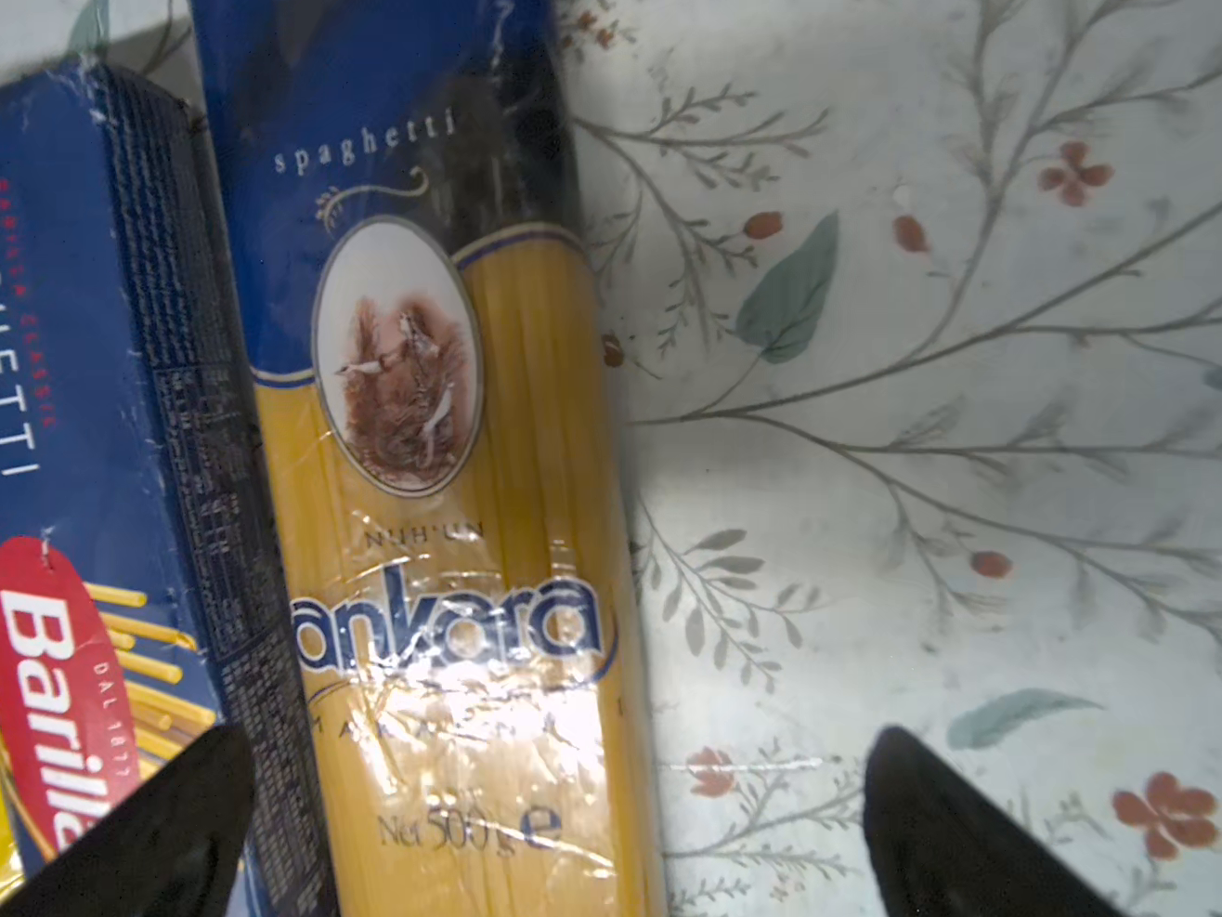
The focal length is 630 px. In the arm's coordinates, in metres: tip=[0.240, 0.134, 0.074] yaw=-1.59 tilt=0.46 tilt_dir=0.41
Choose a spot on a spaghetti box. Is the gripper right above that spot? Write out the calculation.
Spaghetti box: at (43, 225)
Going straight down, the gripper lands at: (590, 643)
Offset right in the image ≈ -0.116 m
Offset up in the image ≈ 0.085 m
Image right, in the arm's axes = (cos(yaw), sin(yaw)) = (cos(-1.59), sin(-1.59)) = (-0.019, -1.000)
Image up, in the arm's axes = (-sin(yaw), cos(yaw)) = (1.000, -0.019)
Move = offset right · image right + offset up · image up = -0.116 · (-0.019, -1.000) + 0.085 · (1.000, -0.019) = (0.087, 0.114) m
Target = tip + move = (0.240, 0.134) + (0.087, 0.114) = (0.327, 0.248) m
Length of the move = √(0.087² + 0.114²) = 0.143 m
Lined up (within 0.02 m)? 0.143 ≥ 0.02, so no
